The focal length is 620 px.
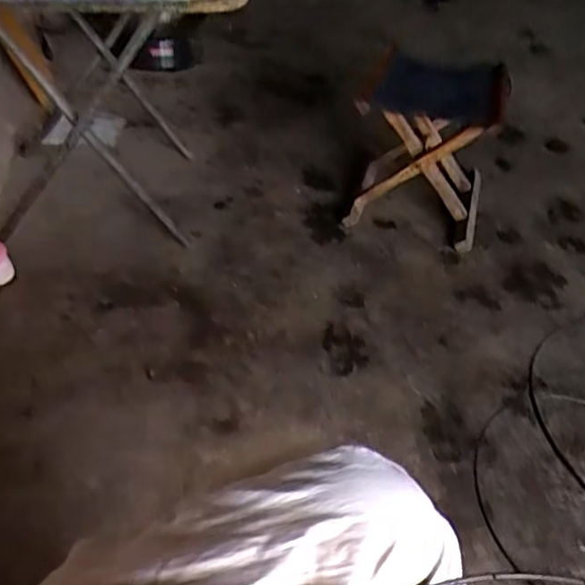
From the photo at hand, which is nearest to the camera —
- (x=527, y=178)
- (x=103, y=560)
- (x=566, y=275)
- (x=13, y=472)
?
(x=103, y=560)

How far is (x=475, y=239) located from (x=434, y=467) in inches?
21.47

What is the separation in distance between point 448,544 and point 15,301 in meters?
0.904

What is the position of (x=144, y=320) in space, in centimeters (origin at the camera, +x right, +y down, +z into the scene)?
(-23.9, 4.6, 100.3)

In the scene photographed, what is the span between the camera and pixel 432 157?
3.856 ft

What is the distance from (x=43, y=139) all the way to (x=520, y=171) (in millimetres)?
1166

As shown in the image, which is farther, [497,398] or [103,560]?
[497,398]

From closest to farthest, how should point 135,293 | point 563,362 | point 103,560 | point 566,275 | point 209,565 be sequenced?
point 209,565, point 103,560, point 563,362, point 135,293, point 566,275

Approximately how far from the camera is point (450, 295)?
108.7 cm

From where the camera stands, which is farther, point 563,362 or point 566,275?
point 566,275

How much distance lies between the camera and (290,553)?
30.0cm

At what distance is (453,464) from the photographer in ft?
2.795

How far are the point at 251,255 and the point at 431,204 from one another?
37.9 centimetres

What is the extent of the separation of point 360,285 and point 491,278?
0.851 ft

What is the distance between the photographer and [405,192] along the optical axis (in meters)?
1.232

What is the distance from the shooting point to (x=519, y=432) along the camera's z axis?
0.915m

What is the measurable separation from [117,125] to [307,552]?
143.9cm

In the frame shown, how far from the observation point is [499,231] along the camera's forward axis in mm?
1272

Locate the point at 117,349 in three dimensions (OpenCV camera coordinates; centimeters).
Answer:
(-26.8, 8.7, 95.2)

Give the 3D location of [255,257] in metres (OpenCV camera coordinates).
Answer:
(-0.072, -0.067, 1.198)

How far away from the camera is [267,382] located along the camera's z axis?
37.36 inches

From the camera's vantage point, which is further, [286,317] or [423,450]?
[286,317]

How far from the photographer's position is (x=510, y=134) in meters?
1.612
